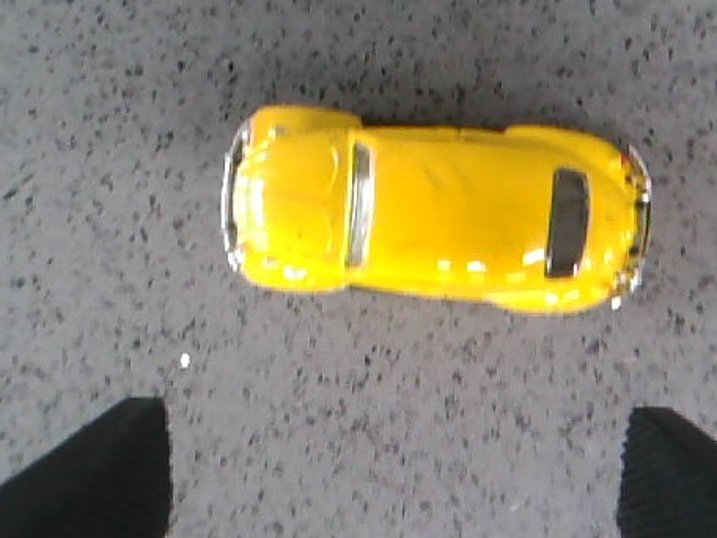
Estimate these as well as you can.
point-to-point distance the yellow beetle seen at x=436, y=213–the point at x=658, y=158 (cm)	6.9
the point at x=401, y=299 observed depth (cm)	21.8
depth at the point at x=518, y=7 (cm)	20.7
depth reading for the yellow beetle seen at x=436, y=213 (cm)	18.0
distance from camera to the point at x=426, y=162 (cm)	18.1
the point at x=387, y=414 / the point at x=401, y=299 distance (cm)	3.3
distance from camera to the point at x=348, y=378 (cm)	22.2
